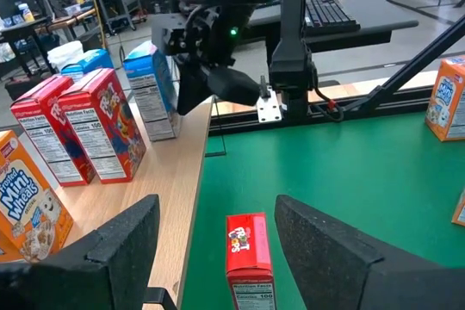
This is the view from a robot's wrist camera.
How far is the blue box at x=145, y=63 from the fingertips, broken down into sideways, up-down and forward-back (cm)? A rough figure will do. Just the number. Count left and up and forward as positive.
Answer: 7, 5, 26
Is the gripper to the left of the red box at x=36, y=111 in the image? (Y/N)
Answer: N
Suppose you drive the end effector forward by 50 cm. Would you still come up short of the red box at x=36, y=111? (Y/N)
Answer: N
